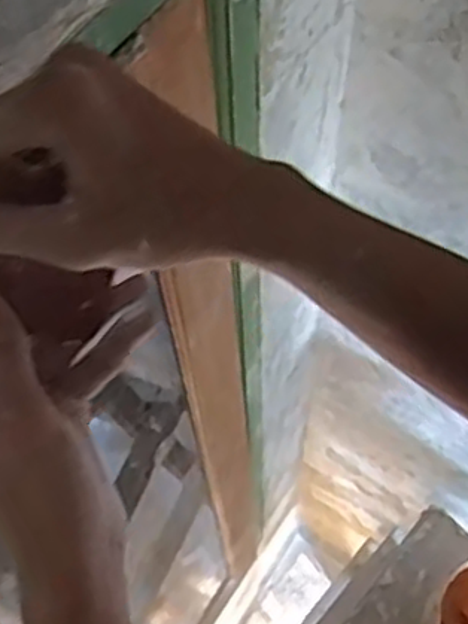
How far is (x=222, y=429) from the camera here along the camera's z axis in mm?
1019

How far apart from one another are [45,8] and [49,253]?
11.3cm

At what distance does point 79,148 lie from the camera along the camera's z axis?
0.947 ft

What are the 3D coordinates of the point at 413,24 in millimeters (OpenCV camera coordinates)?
(142, -228, 646)

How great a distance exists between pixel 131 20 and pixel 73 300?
15.2cm

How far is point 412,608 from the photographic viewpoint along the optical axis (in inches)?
43.30

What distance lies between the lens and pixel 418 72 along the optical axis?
2.253 feet

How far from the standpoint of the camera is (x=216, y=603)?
1.648 m

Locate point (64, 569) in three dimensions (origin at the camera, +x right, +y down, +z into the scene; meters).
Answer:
(-0.064, 0.098, 0.349)

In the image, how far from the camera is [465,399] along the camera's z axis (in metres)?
0.391

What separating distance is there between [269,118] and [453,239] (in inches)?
11.89

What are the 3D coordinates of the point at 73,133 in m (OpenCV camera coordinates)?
(-0.053, -0.060, 0.286)

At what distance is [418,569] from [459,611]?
0.074 meters

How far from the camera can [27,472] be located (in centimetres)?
34.2

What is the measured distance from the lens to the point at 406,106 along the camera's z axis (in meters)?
0.734

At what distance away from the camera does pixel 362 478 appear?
1.616 meters
